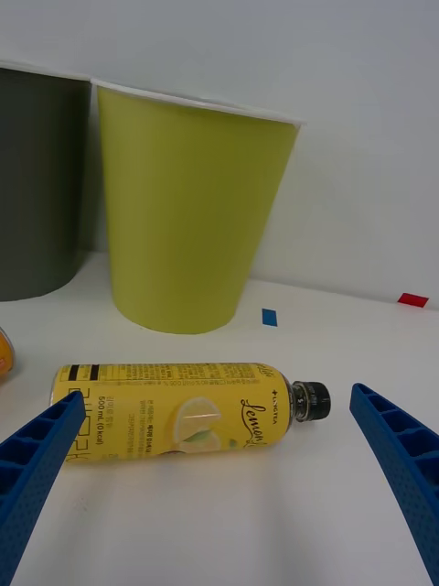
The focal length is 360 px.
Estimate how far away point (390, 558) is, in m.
0.232
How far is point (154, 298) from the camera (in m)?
0.378
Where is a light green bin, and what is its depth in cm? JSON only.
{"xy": [187, 210], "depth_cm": 31.9}
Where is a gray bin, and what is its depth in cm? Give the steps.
Location: (37, 182)
Edge pixels: (45, 72), (45, 293)
Apparent size = 293 - 72 = 221 px
Actual size: about 22.9 cm
Distance = focal length * actual size / apparent size = 360 * 22.9 / 221 = 37.3 cm
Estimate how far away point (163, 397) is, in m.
0.236
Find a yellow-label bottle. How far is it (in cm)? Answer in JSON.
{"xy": [178, 425], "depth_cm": 23.6}
